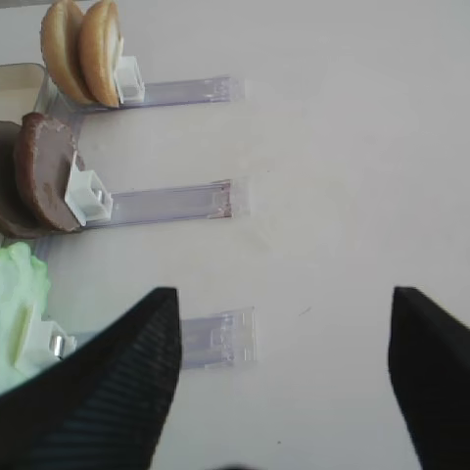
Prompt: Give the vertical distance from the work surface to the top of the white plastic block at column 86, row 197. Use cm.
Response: roughly 4.5 cm

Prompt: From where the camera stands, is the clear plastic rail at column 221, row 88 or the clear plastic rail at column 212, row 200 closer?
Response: the clear plastic rail at column 212, row 200

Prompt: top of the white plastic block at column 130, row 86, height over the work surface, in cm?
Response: roughly 4.4 cm

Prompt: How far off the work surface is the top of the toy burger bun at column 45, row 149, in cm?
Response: roughly 9.7 cm

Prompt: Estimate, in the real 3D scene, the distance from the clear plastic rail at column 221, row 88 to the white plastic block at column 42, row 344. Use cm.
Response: roughly 30.6 cm

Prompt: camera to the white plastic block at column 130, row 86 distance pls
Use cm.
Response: roughly 47.7 cm

